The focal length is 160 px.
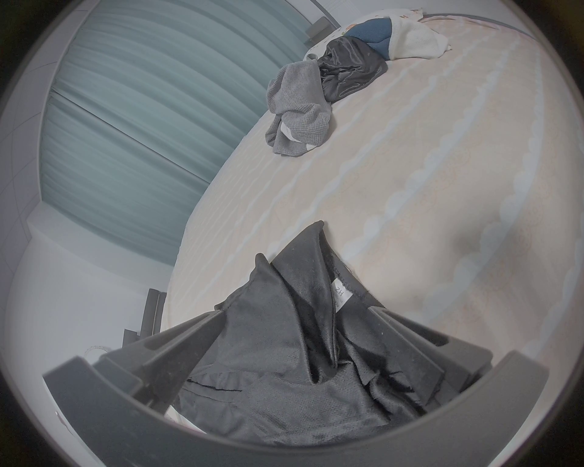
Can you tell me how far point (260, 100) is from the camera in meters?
1.034

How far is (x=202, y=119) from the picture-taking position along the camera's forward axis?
1.015m

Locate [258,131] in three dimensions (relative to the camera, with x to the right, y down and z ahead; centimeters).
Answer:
(-15.5, -48.3, 66.1)

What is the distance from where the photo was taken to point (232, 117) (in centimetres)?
107.6

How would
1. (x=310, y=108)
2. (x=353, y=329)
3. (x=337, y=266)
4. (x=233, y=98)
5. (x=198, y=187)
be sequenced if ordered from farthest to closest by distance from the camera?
(x=198, y=187)
(x=233, y=98)
(x=310, y=108)
(x=337, y=266)
(x=353, y=329)

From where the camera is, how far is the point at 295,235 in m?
0.191

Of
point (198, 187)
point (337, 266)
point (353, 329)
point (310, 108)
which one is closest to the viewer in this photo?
point (353, 329)

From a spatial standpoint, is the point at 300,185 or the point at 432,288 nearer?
the point at 432,288

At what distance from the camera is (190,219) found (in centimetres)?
118.4

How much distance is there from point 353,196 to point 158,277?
2.746 m

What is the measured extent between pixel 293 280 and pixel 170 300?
83.8 cm

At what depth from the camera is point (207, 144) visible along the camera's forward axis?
1.167 meters

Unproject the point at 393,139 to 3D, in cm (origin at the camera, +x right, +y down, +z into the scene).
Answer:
(11.3, -10.5, 14.0)

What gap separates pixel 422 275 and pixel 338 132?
227mm

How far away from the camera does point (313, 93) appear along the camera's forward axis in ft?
0.773

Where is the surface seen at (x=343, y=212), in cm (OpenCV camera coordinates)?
(5.2, -2.2, 15.5)

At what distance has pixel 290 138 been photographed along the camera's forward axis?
0.888ft

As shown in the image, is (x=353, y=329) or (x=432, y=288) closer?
(x=432, y=288)

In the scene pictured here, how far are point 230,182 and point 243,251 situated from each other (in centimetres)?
42.0

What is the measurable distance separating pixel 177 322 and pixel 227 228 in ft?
1.303

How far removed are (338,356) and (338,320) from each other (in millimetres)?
27

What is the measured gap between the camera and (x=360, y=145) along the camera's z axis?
17.3 centimetres

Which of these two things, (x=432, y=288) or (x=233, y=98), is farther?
(x=233, y=98)
